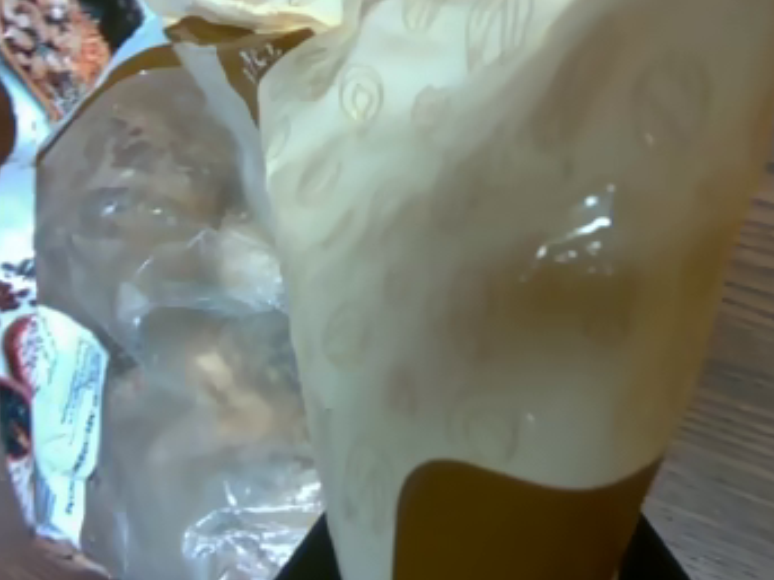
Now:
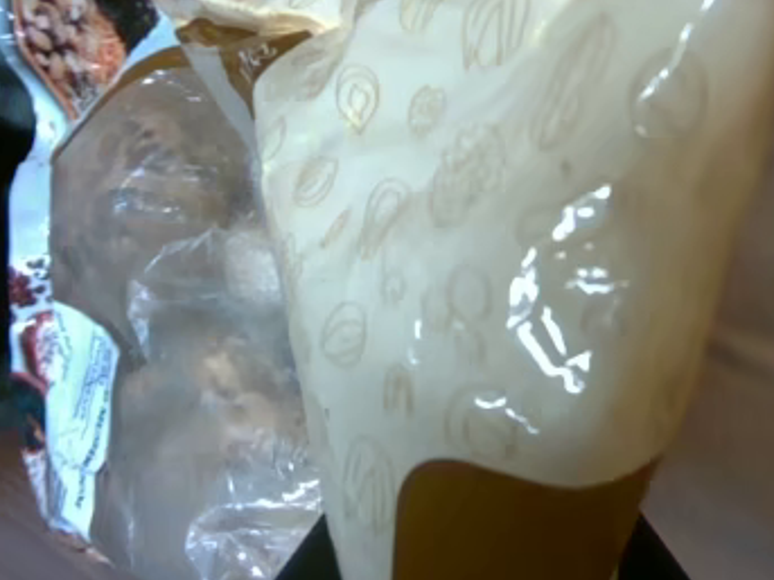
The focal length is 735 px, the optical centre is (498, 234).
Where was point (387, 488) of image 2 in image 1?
moved
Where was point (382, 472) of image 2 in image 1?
moved
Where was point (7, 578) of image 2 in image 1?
out of view
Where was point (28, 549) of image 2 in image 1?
out of view
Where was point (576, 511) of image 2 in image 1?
on the gripper
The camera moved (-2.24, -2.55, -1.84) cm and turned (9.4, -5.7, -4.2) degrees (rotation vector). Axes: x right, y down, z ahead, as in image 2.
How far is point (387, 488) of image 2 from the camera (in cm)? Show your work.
In image 1: it moved, so can't triangulate
Depth by eye ~ 6.8 cm
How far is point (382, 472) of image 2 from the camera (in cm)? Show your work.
In image 1: it moved, so can't triangulate
Depth by eye ~ 6.9 cm
